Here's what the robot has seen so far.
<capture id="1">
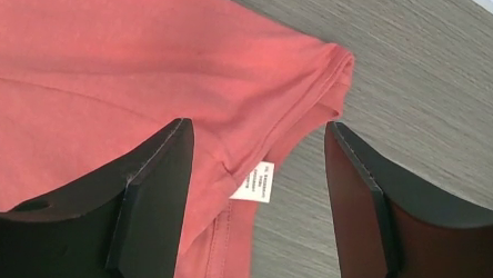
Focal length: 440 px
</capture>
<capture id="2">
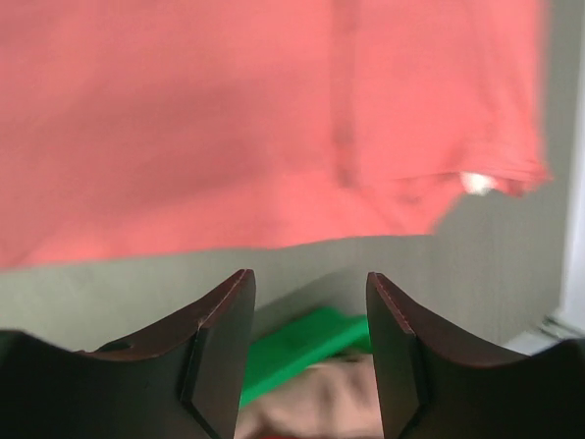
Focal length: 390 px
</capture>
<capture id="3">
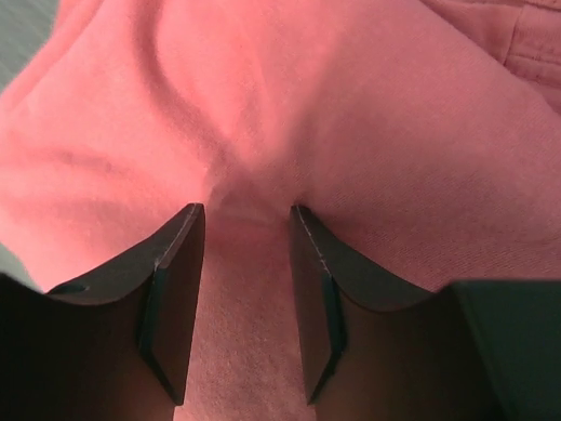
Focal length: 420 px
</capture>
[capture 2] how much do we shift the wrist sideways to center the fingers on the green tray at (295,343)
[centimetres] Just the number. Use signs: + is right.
-1.2
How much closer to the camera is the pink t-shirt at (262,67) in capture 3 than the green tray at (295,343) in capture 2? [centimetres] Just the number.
16.1
